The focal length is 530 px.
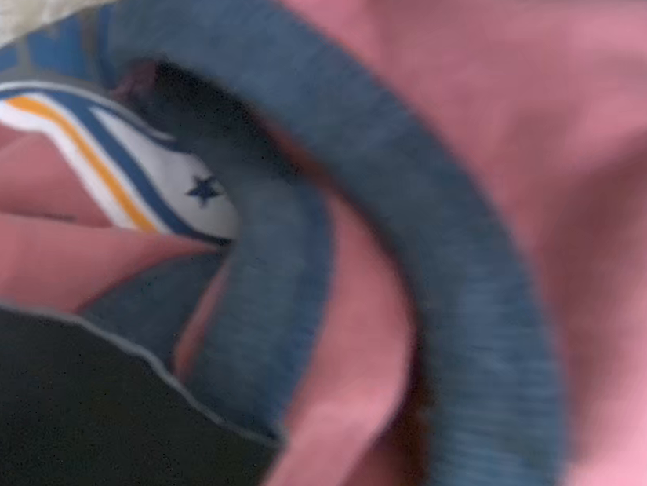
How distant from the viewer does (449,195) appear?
0.087 metres

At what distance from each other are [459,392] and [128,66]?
75 mm

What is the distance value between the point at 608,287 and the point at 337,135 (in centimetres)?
4.1

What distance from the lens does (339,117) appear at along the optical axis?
0.089m

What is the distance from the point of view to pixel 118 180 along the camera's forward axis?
82mm

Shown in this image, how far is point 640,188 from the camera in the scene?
86mm

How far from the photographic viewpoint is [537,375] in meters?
0.081

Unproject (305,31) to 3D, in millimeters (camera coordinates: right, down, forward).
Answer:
(-4, -32, 89)

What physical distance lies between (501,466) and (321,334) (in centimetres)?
2.8

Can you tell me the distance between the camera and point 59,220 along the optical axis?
0.077 meters

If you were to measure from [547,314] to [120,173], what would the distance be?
6.6 cm

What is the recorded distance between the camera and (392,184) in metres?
0.087

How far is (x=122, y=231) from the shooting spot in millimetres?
77

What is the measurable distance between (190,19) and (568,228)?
64 mm

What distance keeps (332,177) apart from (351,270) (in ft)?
0.052

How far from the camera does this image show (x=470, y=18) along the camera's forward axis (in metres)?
0.090

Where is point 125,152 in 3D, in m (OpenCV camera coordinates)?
(-0.033, -0.015, 0.085)

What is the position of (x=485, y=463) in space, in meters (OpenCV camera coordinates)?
(0.020, 0.028, 0.078)
